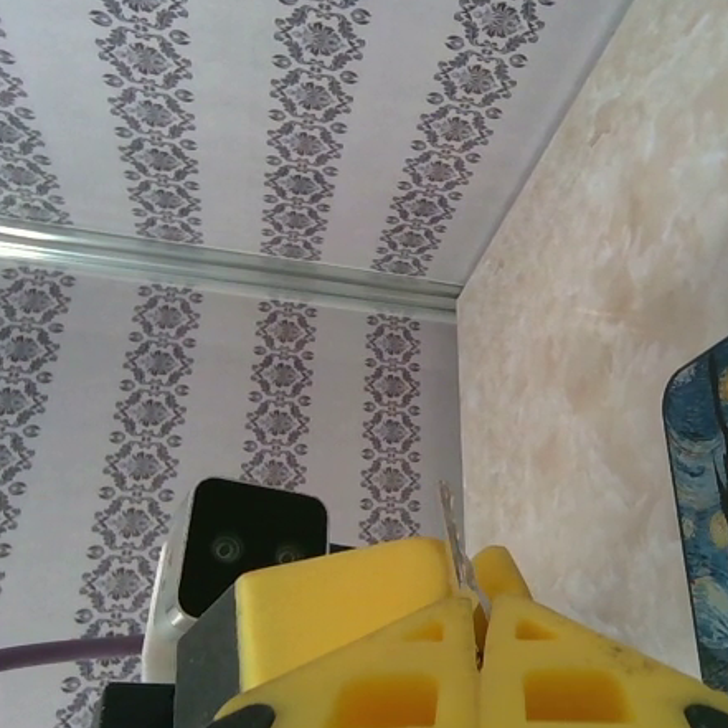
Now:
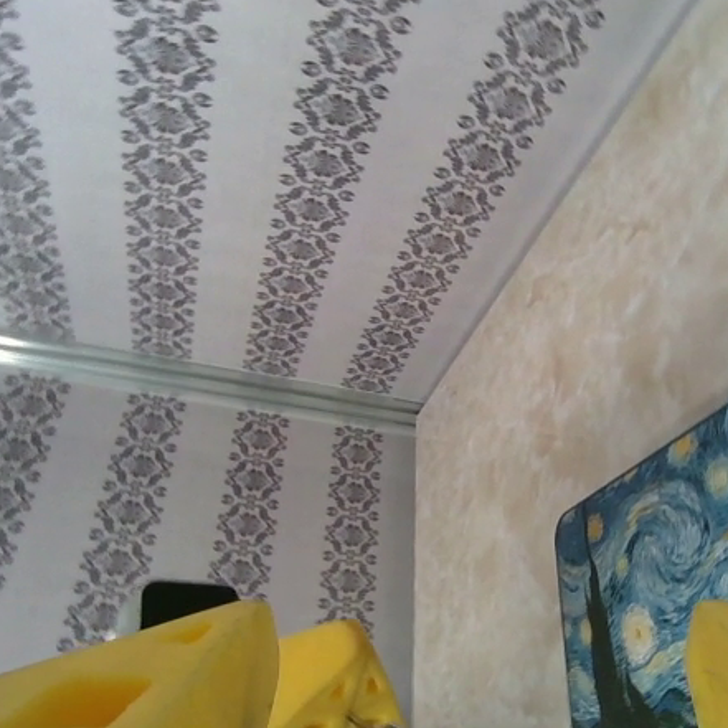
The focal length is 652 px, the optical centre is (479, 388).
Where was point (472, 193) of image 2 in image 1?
[517, 4]
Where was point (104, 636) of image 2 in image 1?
[136, 543]
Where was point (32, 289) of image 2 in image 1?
[13, 164]
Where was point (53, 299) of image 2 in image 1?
[39, 176]
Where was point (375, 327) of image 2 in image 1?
[405, 195]
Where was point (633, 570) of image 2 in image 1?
out of view
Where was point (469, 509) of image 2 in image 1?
[523, 394]
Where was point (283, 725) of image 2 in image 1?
hidden
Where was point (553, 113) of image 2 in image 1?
out of view
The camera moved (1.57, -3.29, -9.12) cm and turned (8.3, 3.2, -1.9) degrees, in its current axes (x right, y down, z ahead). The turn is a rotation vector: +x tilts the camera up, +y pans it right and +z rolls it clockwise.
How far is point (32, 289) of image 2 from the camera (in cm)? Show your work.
Match in image 1: (13, 164)
Lens distortion: too large to triangulate
Estimated depth ~ 72.3 cm
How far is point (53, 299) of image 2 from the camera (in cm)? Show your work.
Match in image 1: (39, 176)
Lens distortion: small
With the camera's turn undone = (39, 176) rotated by (-8.3, -3.2, 1.9) degrees = (8, 255)
Shift in x = 8 - 53 = -45 px
Pixels from centre = 8 - 479 = -471 px
Depth = (focal length * move right - pixels from centre * move ahead) / shift = (652 * 1.57 - (-471) * (-9.12)) / (-45) = (1023.64 - 4295.52) / (-45) = -3271.88 / (-45) = 72.7 cm
